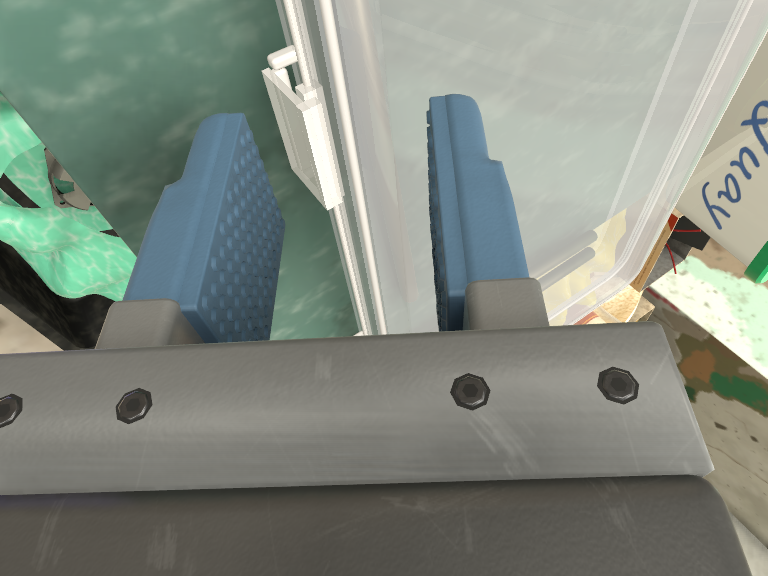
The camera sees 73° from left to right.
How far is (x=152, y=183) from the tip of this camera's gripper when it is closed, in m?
0.054

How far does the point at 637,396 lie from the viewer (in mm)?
61

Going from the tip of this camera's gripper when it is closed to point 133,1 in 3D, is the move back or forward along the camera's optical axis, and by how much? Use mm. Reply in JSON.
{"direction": "back", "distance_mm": 20}

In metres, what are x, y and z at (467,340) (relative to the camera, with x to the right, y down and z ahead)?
(0.011, 0.007, 0.068)

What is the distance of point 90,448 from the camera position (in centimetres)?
6.4

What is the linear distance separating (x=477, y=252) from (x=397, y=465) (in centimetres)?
3.8

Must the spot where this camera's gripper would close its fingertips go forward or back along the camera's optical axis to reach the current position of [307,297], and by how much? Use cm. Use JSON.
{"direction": "forward", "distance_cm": 8.4}

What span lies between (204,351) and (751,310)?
1.013 meters

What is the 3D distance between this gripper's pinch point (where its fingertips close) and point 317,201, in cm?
5.2

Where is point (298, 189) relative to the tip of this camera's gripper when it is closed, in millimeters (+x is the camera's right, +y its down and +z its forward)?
(-19, -3, 41)

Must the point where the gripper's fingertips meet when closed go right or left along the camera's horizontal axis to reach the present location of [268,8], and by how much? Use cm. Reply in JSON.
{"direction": "left", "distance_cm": 1.9}

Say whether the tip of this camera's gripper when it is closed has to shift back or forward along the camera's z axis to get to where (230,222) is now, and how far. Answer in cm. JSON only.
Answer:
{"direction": "back", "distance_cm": 2.7}

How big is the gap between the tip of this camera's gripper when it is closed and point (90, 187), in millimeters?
65

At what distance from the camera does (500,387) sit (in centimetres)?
6.4

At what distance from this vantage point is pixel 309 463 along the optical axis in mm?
60

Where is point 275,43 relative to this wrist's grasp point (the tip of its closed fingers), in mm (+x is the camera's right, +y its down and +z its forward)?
(-19, -33, 4)

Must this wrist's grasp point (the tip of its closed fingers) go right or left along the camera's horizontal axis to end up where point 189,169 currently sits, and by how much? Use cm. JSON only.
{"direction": "left", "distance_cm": 3.0}

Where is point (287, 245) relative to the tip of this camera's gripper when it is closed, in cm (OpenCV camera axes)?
(-2.6, 1.4, 5.6)

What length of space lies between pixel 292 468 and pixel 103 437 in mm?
25

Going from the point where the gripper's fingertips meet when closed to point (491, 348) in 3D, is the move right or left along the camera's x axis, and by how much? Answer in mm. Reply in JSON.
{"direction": "right", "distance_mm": 23}
